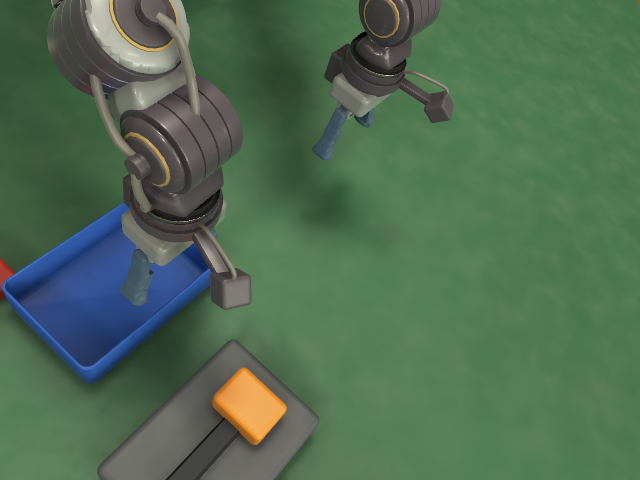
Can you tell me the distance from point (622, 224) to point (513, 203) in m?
0.203

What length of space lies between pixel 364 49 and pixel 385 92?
5.3 cm

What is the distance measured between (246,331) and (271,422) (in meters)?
0.142

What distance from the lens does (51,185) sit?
0.664 metres

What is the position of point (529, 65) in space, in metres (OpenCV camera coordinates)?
(0.416, -0.346, 1.072)

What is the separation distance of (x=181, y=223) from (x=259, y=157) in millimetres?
395

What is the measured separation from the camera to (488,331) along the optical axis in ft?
2.361

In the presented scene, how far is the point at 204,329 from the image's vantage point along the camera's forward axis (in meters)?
0.620

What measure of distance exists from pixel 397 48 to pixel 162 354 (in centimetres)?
40.7

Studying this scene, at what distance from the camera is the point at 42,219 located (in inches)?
25.11

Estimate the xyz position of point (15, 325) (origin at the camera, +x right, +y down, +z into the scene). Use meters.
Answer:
(-0.321, 0.090, 0.569)

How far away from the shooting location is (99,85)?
318mm

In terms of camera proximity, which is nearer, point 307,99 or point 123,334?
point 123,334

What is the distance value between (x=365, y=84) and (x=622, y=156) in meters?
0.674

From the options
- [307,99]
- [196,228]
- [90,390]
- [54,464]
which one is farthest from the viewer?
[307,99]

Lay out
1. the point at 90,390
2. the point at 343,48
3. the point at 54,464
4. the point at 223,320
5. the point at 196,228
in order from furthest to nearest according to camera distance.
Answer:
the point at 223,320
the point at 343,48
the point at 90,390
the point at 54,464
the point at 196,228

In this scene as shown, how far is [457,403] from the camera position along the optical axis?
65.4 cm

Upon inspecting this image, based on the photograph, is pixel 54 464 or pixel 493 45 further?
pixel 493 45

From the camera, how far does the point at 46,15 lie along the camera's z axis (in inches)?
31.76

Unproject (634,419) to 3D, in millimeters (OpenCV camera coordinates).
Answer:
(412, 235, 708)

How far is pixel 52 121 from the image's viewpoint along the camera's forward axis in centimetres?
71.2

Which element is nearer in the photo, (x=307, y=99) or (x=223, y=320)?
(x=223, y=320)

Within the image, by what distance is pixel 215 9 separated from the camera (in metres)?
0.913
